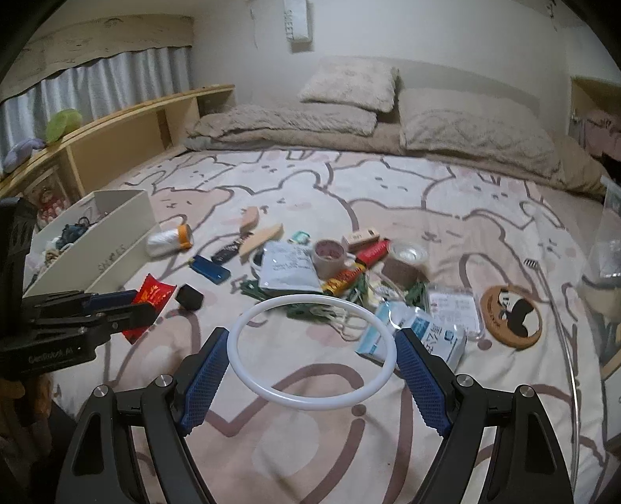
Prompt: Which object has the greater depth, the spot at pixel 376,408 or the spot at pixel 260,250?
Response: The spot at pixel 260,250

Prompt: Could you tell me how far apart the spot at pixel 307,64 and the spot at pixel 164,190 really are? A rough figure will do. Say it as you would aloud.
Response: Ninety-eight centimetres

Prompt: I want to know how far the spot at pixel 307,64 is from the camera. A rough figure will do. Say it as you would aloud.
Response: One hundred one centimetres

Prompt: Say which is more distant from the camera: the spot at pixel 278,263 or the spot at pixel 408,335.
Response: The spot at pixel 278,263

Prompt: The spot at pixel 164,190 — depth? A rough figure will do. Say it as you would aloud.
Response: Sixty-five centimetres

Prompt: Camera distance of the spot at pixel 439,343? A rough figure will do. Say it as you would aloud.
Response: Nineteen centimetres

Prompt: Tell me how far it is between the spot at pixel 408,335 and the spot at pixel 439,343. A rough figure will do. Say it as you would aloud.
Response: Thirteen centimetres

